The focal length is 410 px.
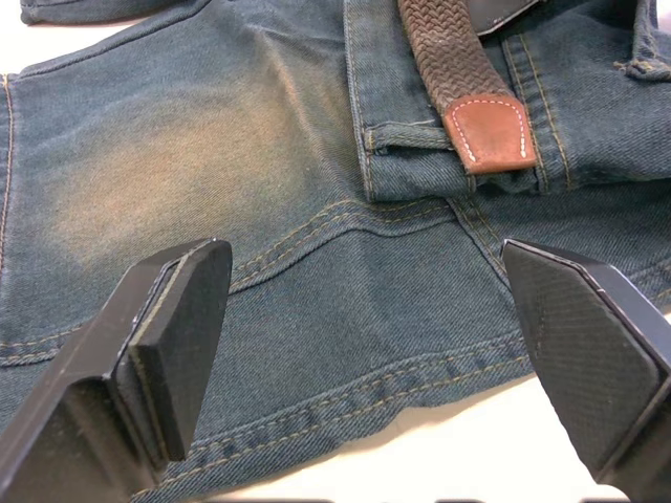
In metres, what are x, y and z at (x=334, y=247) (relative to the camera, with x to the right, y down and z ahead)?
(0.001, -0.001, 0.177)

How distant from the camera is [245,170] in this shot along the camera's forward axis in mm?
210

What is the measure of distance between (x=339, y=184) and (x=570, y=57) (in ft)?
0.354

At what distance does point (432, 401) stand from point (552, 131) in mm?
110

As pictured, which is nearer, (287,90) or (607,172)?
(607,172)

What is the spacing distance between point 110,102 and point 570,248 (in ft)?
0.871

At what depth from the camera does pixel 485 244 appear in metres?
0.164

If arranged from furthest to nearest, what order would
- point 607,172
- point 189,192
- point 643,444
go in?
point 189,192 → point 607,172 → point 643,444

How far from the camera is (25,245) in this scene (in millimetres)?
216

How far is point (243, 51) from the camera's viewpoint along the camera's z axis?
9.40 inches

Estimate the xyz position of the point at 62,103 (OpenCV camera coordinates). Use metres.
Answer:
(-0.171, -0.094, 0.258)

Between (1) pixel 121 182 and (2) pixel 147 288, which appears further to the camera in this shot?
(1) pixel 121 182

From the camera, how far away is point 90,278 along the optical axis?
0.200 meters

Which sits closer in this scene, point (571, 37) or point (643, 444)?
point (643, 444)

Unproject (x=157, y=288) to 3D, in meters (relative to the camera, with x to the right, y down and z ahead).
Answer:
(-0.030, 0.006, 0.071)

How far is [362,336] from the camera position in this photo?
162 millimetres

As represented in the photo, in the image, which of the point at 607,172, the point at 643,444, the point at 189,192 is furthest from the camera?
the point at 189,192

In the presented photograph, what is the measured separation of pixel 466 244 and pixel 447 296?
23 mm

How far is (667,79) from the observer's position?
0.479ft

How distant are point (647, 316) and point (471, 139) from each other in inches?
4.20

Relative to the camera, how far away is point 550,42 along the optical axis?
0.172 m

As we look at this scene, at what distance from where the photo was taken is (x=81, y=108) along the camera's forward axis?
10.03 inches

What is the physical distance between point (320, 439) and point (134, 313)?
0.339ft
